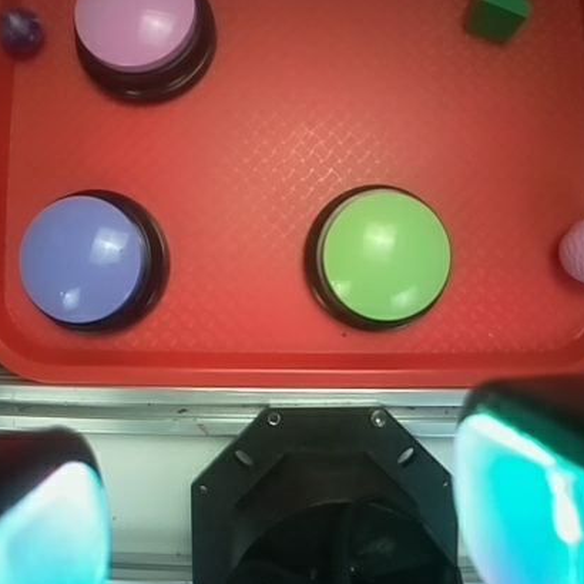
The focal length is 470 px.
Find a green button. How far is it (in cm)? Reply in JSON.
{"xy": [383, 244], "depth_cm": 25.3}
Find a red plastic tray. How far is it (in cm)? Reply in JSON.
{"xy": [349, 80], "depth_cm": 29.1}
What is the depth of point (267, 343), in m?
0.285
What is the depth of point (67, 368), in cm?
27.3
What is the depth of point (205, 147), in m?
0.289
